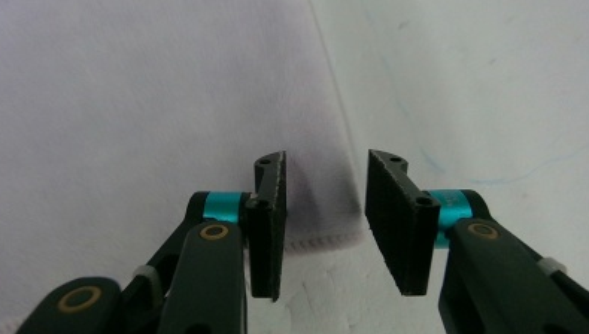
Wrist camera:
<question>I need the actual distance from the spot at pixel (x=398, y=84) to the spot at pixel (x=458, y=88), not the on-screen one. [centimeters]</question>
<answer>2.4 cm.</answer>
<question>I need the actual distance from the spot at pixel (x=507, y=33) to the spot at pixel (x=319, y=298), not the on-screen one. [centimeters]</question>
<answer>13.0 cm.</answer>
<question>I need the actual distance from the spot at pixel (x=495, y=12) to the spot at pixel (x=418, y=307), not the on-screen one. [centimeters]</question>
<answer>12.2 cm.</answer>
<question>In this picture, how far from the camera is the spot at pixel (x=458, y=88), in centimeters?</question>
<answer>12.9 cm.</answer>
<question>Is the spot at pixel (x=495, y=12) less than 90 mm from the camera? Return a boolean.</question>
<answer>False</answer>
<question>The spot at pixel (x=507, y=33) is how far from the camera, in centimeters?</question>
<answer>12.9 cm.</answer>
